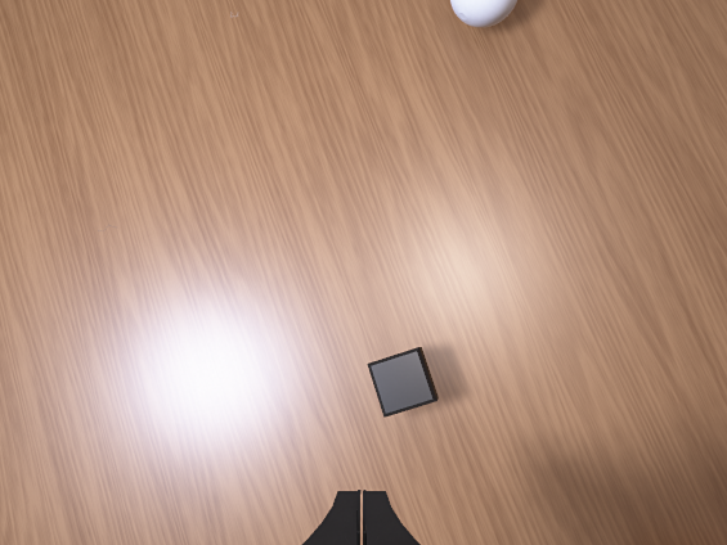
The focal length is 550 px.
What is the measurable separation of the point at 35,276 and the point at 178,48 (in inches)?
5.15

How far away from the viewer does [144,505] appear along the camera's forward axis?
0.24 metres

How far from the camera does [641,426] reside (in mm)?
211

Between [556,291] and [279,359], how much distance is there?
0.391ft

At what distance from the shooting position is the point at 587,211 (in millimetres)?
225

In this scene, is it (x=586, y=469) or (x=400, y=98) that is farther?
(x=400, y=98)

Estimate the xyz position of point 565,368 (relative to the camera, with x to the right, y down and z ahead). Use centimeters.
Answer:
(8.0, 3.8, 21.8)

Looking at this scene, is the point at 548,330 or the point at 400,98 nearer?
the point at 548,330

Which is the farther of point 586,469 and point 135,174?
point 135,174

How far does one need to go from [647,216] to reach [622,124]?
1.58 inches

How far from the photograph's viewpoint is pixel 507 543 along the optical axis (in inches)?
8.35

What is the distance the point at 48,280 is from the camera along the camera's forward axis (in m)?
0.26

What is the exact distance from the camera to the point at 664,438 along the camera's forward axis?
0.21 m

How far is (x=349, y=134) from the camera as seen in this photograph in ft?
0.81

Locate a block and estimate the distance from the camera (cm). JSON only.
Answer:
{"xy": [403, 382], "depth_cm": 20.6}

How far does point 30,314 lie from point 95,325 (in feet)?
0.12

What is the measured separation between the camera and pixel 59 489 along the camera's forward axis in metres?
0.24

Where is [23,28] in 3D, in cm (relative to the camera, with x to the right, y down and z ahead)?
(-17.7, -12.7, 28.3)
